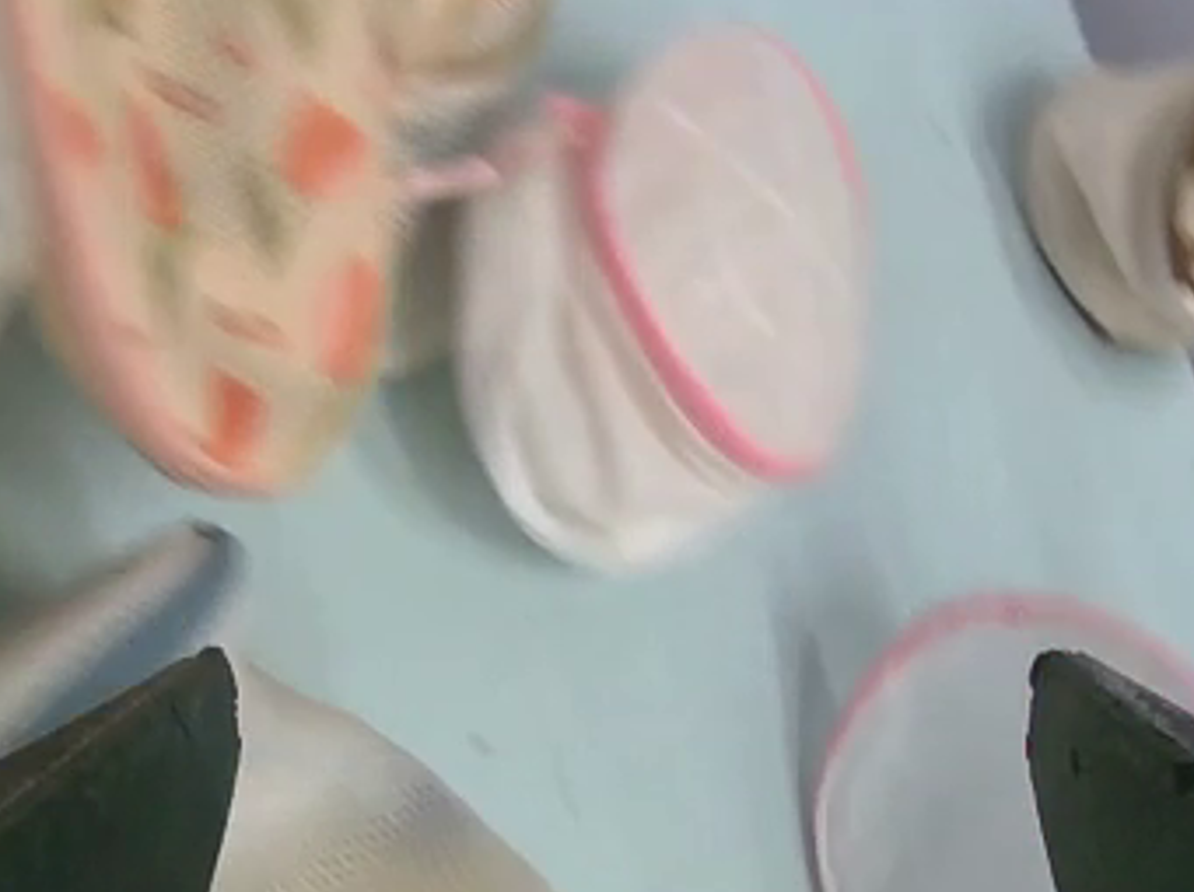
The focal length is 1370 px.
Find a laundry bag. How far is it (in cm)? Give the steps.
Pixel: (667, 264)
Edge pixels: (575, 103), (755, 494)
Apparent size = √((755 - 575)² + (494 - 103)²) = 430 px
True size ≈ 13.8 cm
Depth = focal length · true size / apparent size = 1370 · 13.8 / 430 = 44.0 cm
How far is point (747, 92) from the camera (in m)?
0.46
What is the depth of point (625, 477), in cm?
42.2
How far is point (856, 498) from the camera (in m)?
0.57
